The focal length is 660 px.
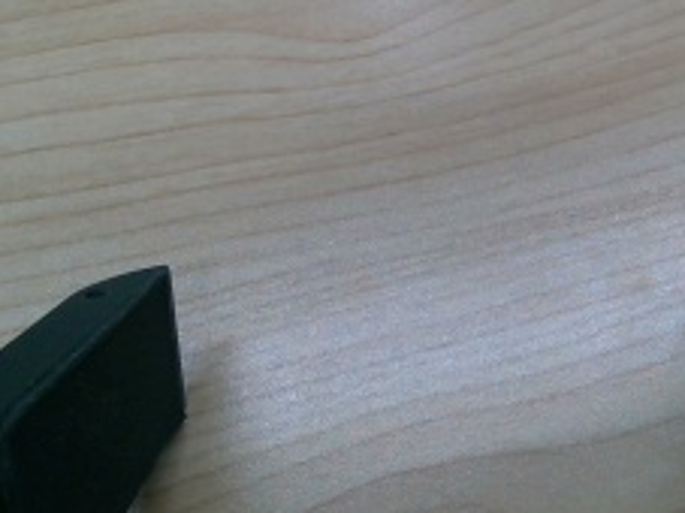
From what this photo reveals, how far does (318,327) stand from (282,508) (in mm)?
27

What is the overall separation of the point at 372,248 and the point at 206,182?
33 mm

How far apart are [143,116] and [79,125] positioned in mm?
12

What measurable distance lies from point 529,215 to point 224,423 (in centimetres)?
6.0

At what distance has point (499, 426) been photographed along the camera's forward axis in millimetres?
94

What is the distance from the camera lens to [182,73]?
133 millimetres

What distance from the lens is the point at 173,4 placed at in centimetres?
14.2

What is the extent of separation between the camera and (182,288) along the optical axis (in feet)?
0.364

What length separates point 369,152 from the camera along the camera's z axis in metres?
0.120

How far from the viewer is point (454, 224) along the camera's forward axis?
4.36 inches

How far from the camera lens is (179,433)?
0.099m

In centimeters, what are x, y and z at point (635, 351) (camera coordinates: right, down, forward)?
(4.5, 1.5, 9.7)

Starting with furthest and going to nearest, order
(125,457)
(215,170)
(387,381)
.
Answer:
(215,170) → (387,381) → (125,457)

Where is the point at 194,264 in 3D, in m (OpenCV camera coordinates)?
(-0.024, 0.001, 0.113)

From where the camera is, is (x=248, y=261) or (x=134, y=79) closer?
(x=248, y=261)

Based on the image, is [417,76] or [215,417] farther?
[417,76]

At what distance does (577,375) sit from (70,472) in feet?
0.225

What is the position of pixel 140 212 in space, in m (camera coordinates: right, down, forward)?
(-0.035, -0.008, 0.119)

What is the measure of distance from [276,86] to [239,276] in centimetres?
4.1

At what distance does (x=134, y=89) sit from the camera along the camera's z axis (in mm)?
132

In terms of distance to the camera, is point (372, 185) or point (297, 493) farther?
point (372, 185)

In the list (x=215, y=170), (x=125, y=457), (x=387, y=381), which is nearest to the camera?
(x=125, y=457)

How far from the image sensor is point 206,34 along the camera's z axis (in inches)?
5.39
